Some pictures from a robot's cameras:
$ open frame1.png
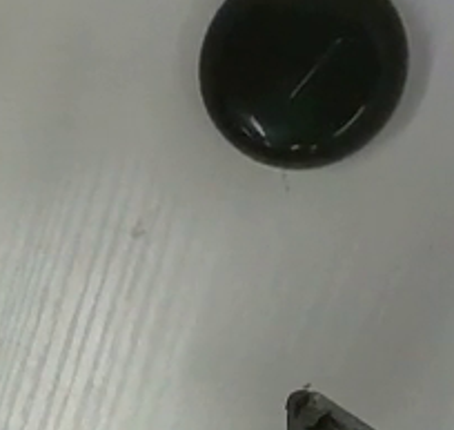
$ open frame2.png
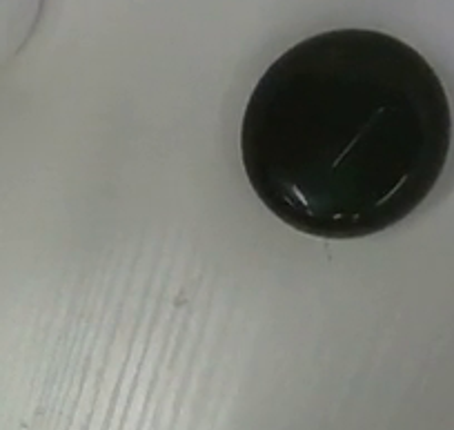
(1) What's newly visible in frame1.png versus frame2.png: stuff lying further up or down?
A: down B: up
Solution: A
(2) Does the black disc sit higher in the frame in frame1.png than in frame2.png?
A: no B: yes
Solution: B
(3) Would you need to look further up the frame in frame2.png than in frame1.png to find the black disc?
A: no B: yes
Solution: A
